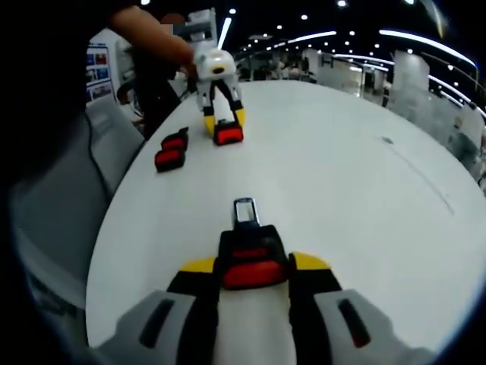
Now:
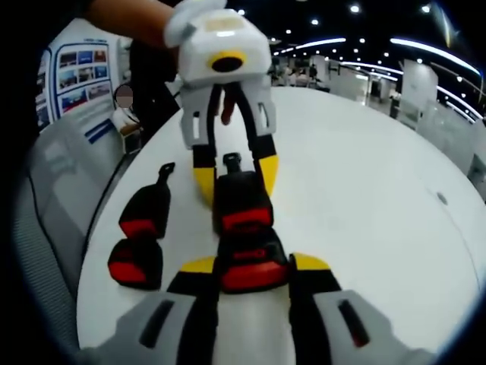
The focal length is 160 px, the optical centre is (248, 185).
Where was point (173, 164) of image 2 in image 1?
[188, 128]
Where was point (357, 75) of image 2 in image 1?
[351, 67]
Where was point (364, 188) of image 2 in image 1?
[307, 130]
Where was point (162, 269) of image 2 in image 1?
[186, 162]
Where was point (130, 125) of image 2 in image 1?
[136, 119]
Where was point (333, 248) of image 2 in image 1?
[276, 148]
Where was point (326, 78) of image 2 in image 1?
[319, 71]
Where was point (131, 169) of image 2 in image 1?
[156, 135]
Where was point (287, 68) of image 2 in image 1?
[280, 62]
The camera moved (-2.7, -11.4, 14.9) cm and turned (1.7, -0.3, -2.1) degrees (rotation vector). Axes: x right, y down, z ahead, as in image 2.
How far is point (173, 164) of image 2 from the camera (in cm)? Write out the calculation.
In image 1: (188, 128)
Lens distortion: too large to triangulate
Estimated depth: about 25.1 cm
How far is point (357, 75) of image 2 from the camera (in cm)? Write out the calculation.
In image 1: (351, 67)
Lens distortion: too large to triangulate
Estimated depth: about 338.9 cm
